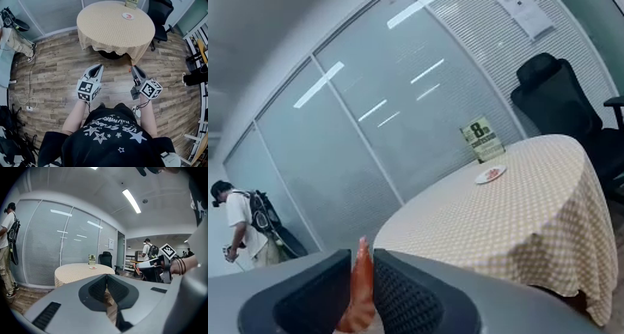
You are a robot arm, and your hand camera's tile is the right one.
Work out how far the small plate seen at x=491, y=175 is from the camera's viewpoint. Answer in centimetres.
Estimated at 83.3 centimetres.
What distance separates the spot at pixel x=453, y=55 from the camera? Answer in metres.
Maybe 1.324 metres.
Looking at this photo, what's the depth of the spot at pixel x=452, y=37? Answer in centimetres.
Approximately 129.9 centimetres.
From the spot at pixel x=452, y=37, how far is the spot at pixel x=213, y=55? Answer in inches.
That's roughly 107.4 inches.
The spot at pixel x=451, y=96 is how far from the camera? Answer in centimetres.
137.4 centimetres.
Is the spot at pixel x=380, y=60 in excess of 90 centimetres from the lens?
yes
